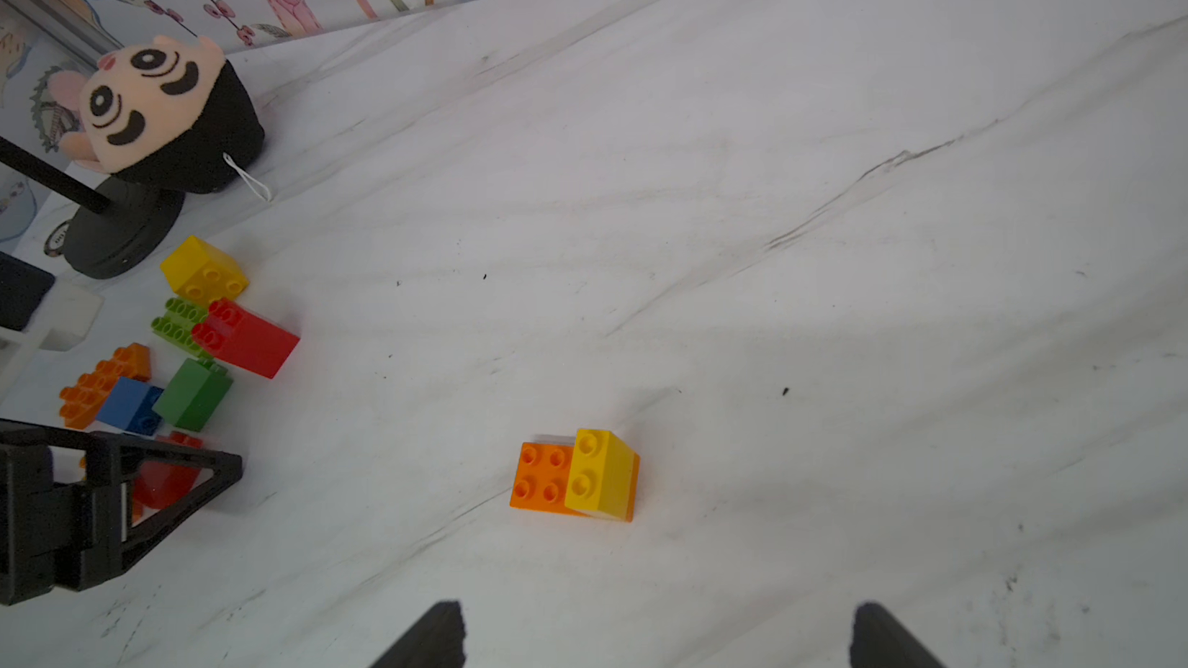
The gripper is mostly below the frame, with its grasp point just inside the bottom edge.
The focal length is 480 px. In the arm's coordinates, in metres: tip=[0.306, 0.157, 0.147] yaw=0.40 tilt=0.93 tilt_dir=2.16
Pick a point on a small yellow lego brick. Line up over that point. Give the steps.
Small yellow lego brick: pixel (203, 272)
Going straight down, the gripper lands at: (732, 623)
Error right in the picture: about -0.359 m
Error up in the picture: about 0.205 m
Picture right, in the arm's axes = (cos(yaw), sin(yaw)) = (cos(0.40), sin(0.40)) = (0.921, 0.389)
Picture up, in the arm's axes = (-sin(yaw), cos(yaw)) = (-0.389, 0.921)
Move = error right * picture right + error up * picture up = -0.359 * (0.921, 0.389) + 0.205 * (-0.389, 0.921) = (-0.410, 0.049) m
Goal = tip + move = (0.306, 0.157) + (-0.410, 0.049) = (-0.104, 0.206) m
Length of the move = sqrt((-0.410)^2 + 0.049^2) = 0.413 m
Lined up before the move (within 0.02 m)? 0.413 >= 0.02, so no
